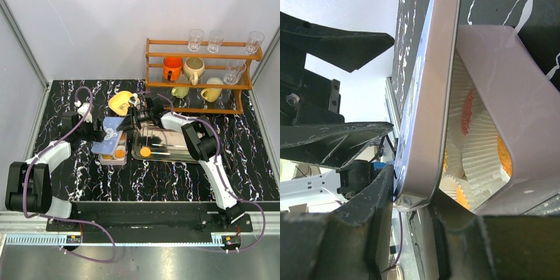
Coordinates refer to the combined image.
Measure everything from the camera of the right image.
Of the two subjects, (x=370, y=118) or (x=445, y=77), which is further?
(x=370, y=118)

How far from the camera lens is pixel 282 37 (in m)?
0.211

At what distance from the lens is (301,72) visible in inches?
8.79

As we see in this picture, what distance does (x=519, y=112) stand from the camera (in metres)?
0.107

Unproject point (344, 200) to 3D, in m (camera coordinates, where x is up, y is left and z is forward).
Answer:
(-0.134, 0.166, 0.496)

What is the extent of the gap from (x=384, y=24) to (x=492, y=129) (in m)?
0.492

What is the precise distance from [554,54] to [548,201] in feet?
0.286

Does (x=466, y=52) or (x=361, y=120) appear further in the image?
(x=361, y=120)

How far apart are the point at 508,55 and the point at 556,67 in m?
0.028

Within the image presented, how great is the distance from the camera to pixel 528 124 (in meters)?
0.105

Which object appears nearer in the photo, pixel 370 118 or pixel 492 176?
pixel 492 176

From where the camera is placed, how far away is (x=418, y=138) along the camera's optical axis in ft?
0.269

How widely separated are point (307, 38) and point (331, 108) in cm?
7.3

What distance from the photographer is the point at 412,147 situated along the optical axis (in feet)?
0.266

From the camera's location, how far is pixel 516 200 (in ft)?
0.422

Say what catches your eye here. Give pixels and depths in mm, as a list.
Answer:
- box [535, 128]: 104 mm

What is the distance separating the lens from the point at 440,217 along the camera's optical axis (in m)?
0.072

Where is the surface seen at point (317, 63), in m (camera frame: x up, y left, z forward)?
(0.205, 0.276, 0.602)
